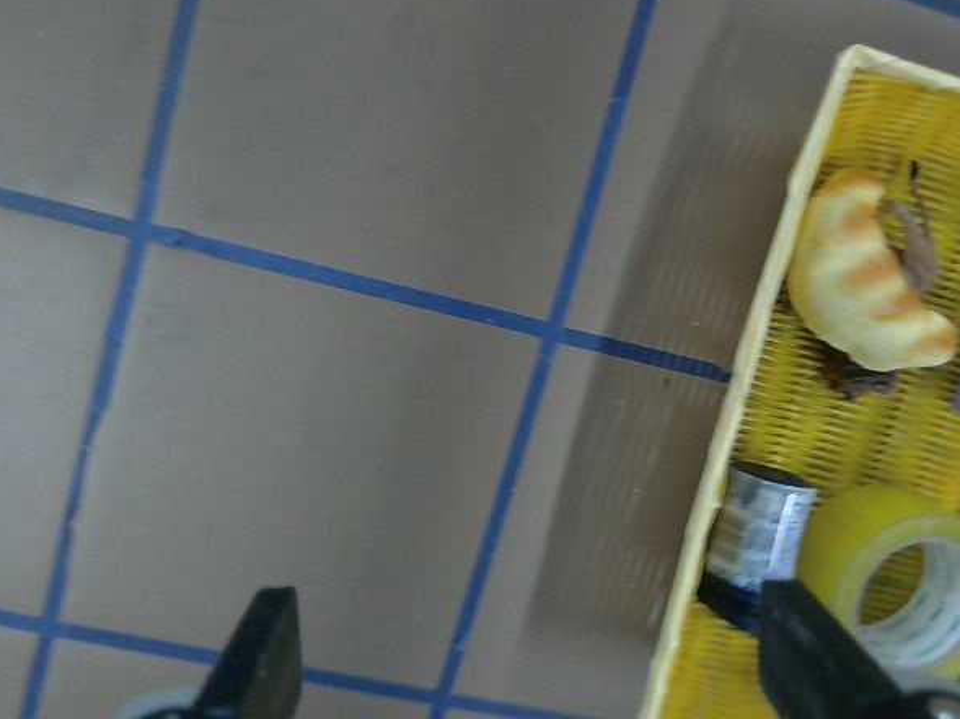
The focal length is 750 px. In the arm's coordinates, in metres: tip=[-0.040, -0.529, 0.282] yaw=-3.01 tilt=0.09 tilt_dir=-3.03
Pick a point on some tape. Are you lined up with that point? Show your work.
Tape: at (937, 633)
Where the gripper would land: (445, 382)
Error right in the image ≈ 0.298 m
Error up in the image ≈ -0.162 m
Image right, in the arm's axes = (cos(yaw), sin(yaw)) = (cos(-3.01), sin(-3.01)) = (-0.991, -0.131)
Image up, in the arm's axes = (-sin(yaw), cos(yaw)) = (0.131, -0.991)
Move = error right * image right + error up * image up = 0.298 * (-0.991, -0.131) + (-0.162) * (0.131, -0.991) = (-0.317, 0.122) m
Target = tip + move = (-0.040, -0.529) + (-0.317, 0.122) = (-0.357, -0.407) m
Length of the move = sqrt((-0.317)^2 + 0.122^2) = 0.340 m
Lined up (within 0.02 m)? 0.340 >= 0.02, so no
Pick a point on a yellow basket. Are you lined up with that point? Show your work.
Yellow basket: at (893, 111)
Where the gripper would land: (445, 382)
Error right in the image ≈ 0.261 m
Error up in the image ≈ 0.154 m
Image right, in the arm's axes = (cos(yaw), sin(yaw)) = (cos(-3.01), sin(-3.01)) = (-0.991, -0.131)
Image up, in the arm's axes = (-sin(yaw), cos(yaw)) = (0.131, -0.991)
Move = error right * image right + error up * image up = 0.261 * (-0.991, -0.131) + 0.154 * (0.131, -0.991) = (-0.238, -0.187) m
Target = tip + move = (-0.040, -0.529) + (-0.238, -0.187) = (-0.278, -0.716) m
Length of the move = sqrt((-0.238)^2 + (-0.187)^2) = 0.303 m
Lined up (within 0.02 m)? 0.303 >= 0.02, so no
